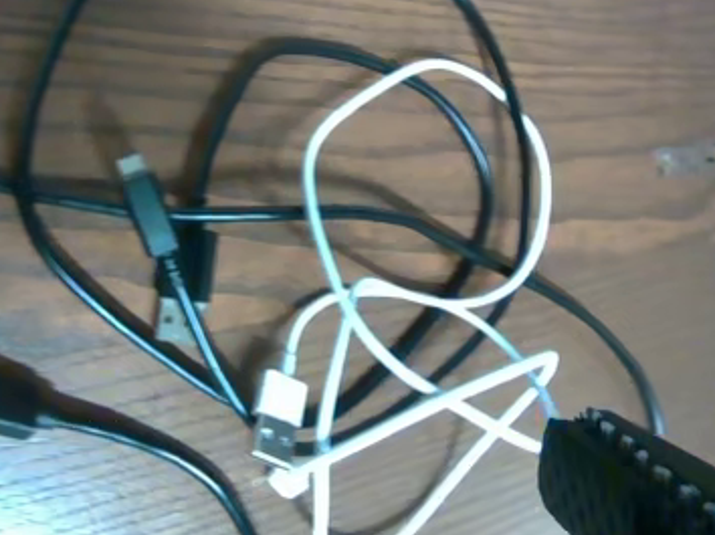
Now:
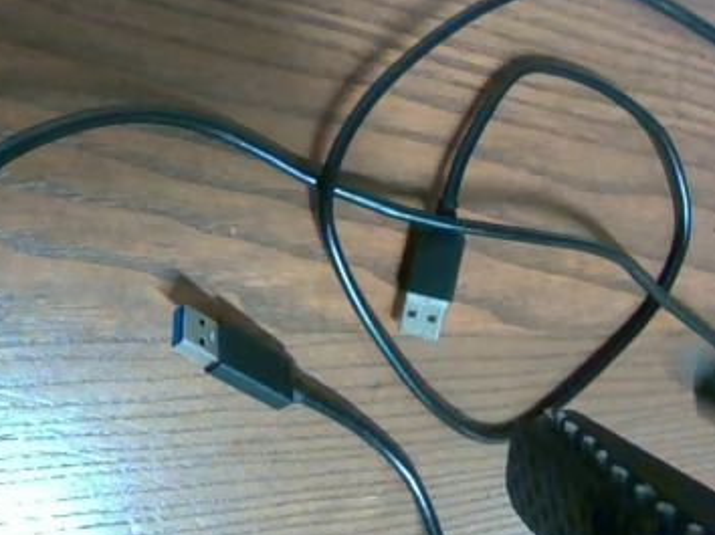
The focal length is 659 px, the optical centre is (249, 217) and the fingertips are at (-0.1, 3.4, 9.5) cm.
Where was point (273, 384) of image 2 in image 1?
[14, 416]
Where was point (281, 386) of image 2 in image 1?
[25, 417]
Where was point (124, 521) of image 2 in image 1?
out of view
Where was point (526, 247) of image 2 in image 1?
[303, 225]
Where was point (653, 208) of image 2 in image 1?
[448, 165]
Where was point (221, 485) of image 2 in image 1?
out of view
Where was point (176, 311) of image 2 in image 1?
out of view
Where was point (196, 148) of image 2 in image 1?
out of view
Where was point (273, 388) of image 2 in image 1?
[15, 421]
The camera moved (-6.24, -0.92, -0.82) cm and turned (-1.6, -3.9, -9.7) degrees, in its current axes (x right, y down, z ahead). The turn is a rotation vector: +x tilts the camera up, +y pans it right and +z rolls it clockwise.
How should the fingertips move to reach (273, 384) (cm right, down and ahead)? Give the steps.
In image 1: (14, 416)
Lens distortion: small
Corrected for the turn = (14, 416) rotated by (1.6, 3.9, 9.7) degrees = (37, 355)
Disparity in x = 37 − 273 = -236 px
Pixels from centre = 37 − 249 = -212 px
Depth = (focal length × move right − pixels from centre × move ahead) ÷ disparity = (659 × (-6.24) − (-212) × (-0.82)) ÷ (-236) = (-4112.16 − 173.84) ÷ (-236) = -4286 ÷ (-236) = 18.2 cm
Right of the camera = (x − centre x) × depth ÷ focal length = (273 − 249) × 18.2 ÷ 659 = 0.7 cm
Down from the camera = (y − centre y) × depth ÷ focal length = (384 − 217) × 18.2 ÷ 659 = 4.6 cm
From the fingertips = (right, down, depth) − fingertips = (0.7, 4.6, 18.2) − (-0.1, 3.4, 9.5) = (0.8, 1.2, 8.7) cm
Between the fingers? no
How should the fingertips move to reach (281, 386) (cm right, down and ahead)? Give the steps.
In image 1: (25, 417)
Lens distortion: small
Corrected for the turn = (25, 417) rotated by (1.6, 3.9, 9.7) degrees = (47, 357)
Disparity in x = 47 − 281 = -234 px
Pixels from centre = 47 − 249 = -202 px
Depth = (focal length × move right − pixels from centre × move ahead) ÷ disparity = (659 × (-6.24) − (-202) × (-0.82)) ÷ (-234) = (-4112.16 − 165.64) ÷ (-234) = -4277.8 ÷ (-234) = 18.3 cm
Right of the camera = (x − centre x) × depth ÷ focal length = (281 − 249) × 18.3 ÷ 659 = 0.9 cm
Down from the camera = (y − centre y) × depth ÷ focal length = (386 − 217) × 18.3 ÷ 659 = 4.7 cm
From the fingertips = (right, down, depth) − fingertips = (0.9, 4.7, 18.3) − (-0.1, 3.4, 9.5) = (1.0, 1.3, 8.8) cm
Between the fingers? no
